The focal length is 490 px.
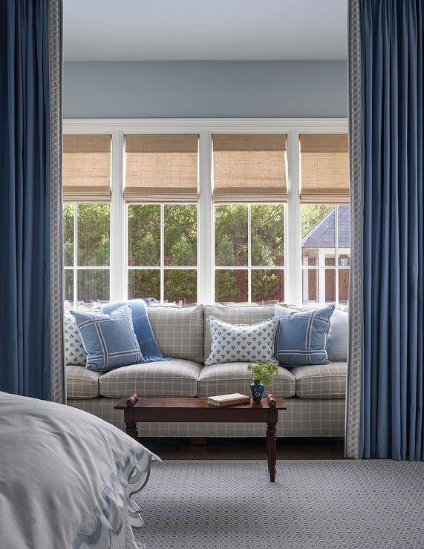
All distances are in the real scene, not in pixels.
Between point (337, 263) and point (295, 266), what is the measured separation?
0.41m

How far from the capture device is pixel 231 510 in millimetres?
2438

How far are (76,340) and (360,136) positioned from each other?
98.4 inches

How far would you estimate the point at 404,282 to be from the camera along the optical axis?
3.13 m

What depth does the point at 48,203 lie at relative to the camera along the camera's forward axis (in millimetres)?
3127

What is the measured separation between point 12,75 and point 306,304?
9.72 feet

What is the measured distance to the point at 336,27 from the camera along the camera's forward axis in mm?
3934

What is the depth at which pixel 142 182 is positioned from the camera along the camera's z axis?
175 inches

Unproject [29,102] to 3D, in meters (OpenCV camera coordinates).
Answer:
(-1.16, -1.09, 3.11)

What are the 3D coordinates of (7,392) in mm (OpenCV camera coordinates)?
(-1258, 725, 3025)

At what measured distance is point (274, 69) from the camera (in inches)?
175

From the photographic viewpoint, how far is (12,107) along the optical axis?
3.08m

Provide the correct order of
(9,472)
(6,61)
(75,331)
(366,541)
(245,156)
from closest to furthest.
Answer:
(9,472), (366,541), (6,61), (75,331), (245,156)

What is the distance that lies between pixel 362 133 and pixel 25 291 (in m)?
2.38

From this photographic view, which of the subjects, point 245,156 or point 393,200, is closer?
point 393,200

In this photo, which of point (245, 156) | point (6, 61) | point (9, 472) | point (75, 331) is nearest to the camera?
point (9, 472)

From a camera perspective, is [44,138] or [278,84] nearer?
[44,138]

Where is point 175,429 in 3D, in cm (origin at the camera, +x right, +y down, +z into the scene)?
(-25, 107, 340)

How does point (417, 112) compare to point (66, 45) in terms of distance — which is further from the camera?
point (66, 45)

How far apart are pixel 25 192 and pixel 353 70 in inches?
89.0

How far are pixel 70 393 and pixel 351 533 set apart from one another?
6.71 feet

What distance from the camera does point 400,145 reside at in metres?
3.19

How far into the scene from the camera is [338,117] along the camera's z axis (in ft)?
14.5
